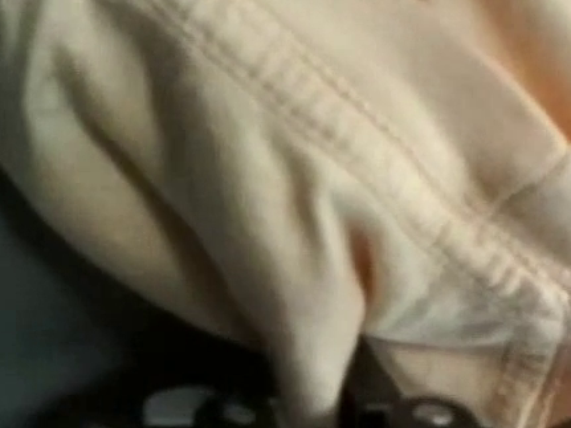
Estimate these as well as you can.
<question>Ranking point (45, 310) and point (231, 223) by distance from the camera, which comes out farther?</question>
<answer>Looks like point (45, 310).</answer>
<question>Ranking point (69, 366) and point (508, 163) by distance from the camera, which comes out farther?</question>
<answer>Looks like point (69, 366).</answer>
<question>How far off is point (437, 347) from whoever took this picture?</question>
<answer>It's 0.151 m away.</answer>
<question>From the camera, how far is point (200, 241)?</question>
<answer>It's about 0.146 m away.</answer>
<question>For this image, is point (302, 11) less than 0.3 m away from the camera?</question>
<answer>Yes.</answer>
<question>Using depth, how far is point (508, 163) from point (302, 11)?</question>
<answer>It comes to 0.036 m.</answer>
